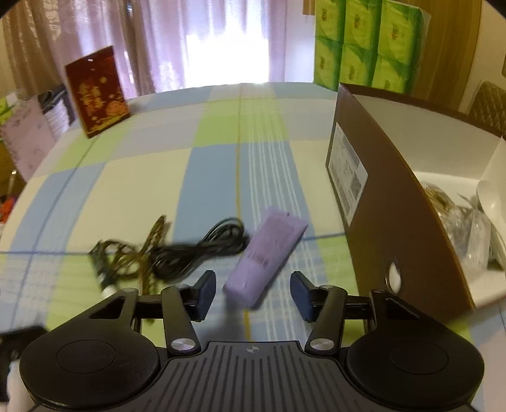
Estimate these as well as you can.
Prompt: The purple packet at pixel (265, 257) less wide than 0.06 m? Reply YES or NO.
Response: YES

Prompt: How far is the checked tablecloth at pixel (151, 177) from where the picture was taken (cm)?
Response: 29.6

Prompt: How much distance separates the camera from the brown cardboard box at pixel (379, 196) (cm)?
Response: 15.6

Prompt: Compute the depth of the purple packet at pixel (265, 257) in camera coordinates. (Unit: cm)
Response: 19.4

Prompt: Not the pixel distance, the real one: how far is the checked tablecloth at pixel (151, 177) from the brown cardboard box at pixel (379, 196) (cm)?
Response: 27.1

